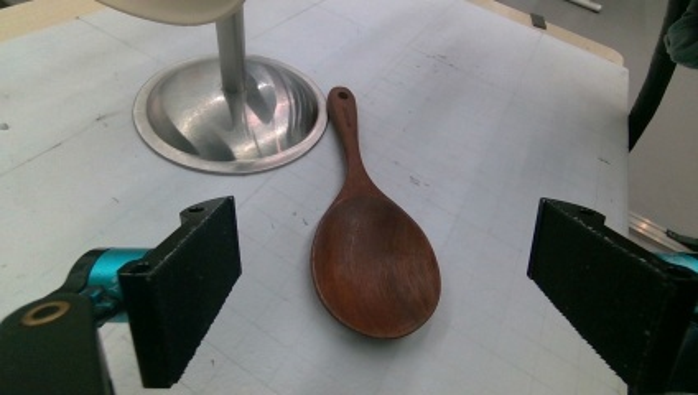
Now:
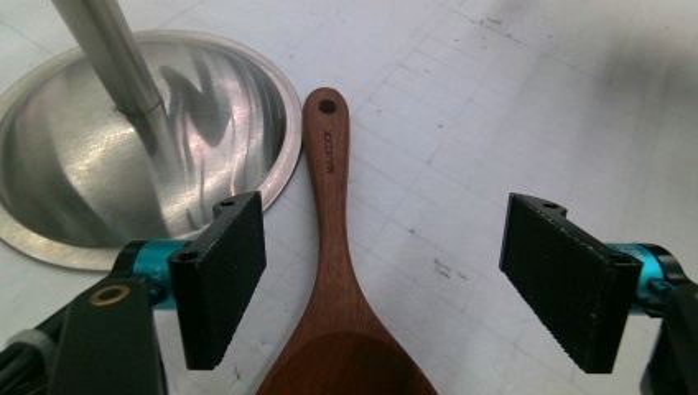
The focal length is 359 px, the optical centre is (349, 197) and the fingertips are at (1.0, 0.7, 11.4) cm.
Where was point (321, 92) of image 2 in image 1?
[338, 89]
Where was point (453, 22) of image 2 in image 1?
[415, 56]
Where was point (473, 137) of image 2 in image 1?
[430, 118]
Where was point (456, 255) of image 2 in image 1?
[422, 175]
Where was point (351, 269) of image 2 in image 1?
[365, 172]
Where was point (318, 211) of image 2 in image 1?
[343, 145]
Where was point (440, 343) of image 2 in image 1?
[416, 213]
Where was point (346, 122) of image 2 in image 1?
[354, 105]
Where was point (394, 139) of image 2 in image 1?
[382, 117]
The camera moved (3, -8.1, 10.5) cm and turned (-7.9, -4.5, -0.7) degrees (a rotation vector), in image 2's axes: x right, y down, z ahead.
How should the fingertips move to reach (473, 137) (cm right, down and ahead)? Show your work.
Same point in image 1: (430, 118)
Lens distortion: small
Without the rotation = (430, 118) rotated by (7.9, 4.5, 0.7) degrees = (466, 63)
Disparity in y = 63 − 137 = -74 px
Pixels from centre = 63 − 197 = -134 px
Depth = (focal length × move down − pixels from centre × move ahead) / disparity = (359 × (-8.1) − (-134) × 10.5) / (-74) = (-2907.9 − (-1407)) / (-74) = -1500.9 / (-74) = 20.3 cm
Right of the camera = (x − centre x) × depth / focal length = (473 − 349) × 20.3 / 359 = 7.0 cm
Down from the camera = (y − centre y) × depth / focal length = (137 − 197) × 20.3 / 359 = -3.4 cm
Offset = (right, down, depth) − fingertips = (7.0, -3.4, 20.3) − (1.0, 0.7, 11.4) = (6.0, -4.1, 8.9) cm
Is that point where the fingertips would close? no
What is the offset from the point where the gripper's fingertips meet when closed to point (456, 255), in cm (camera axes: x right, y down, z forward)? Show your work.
Same point in image 1: (422, 175)
Lens distortion: small
Without the rotation = (422, 175) rotated by (7.9, 4.5, 0.7) degrees = (454, 125)
Disparity in y = 125 − 255 = -130 px
Pixels from centre = 125 − 197 = -72 px
Depth = (focal length × move down − pixels from centre × move ahead) / disparity = (359 × (-8.1) − (-72) × 10.5) / (-130) = (-2907.9 − (-756)) / (-130) = -2151.9 / (-130) = 16.6 cm
Right of the camera = (x − centre x) × depth / focal length = (456 − 349) × 16.6 / 359 = 4.9 cm
Down from the camera = (y − centre y) × depth / focal length = (255 − 197) × 16.6 / 359 = 2.7 cm
Offset = (right, down, depth) − fingertips = (4.9, 2.7, 16.6) − (1.0, 0.7, 11.4) = (3.9, 2.0, 5.2) cm
Is that point where the fingertips would close? no
